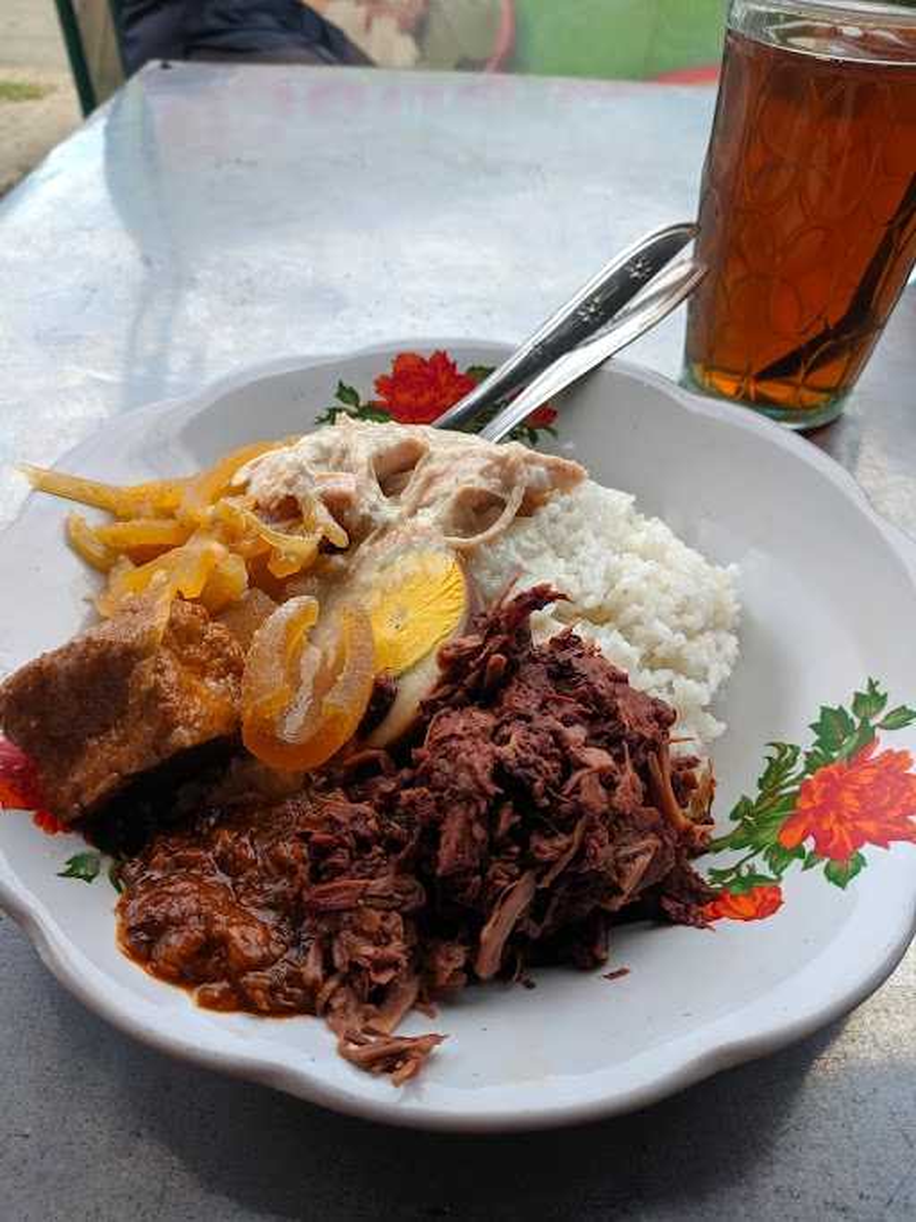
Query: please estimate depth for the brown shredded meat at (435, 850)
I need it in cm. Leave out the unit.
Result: 32.4
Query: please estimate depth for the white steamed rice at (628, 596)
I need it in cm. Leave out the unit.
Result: 40.2
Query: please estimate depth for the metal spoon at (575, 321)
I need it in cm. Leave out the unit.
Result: 45.6
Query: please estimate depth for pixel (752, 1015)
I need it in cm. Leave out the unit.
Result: 29.9
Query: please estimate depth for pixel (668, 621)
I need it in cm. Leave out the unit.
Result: 39.8
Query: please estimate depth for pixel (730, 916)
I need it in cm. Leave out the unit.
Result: 32.7
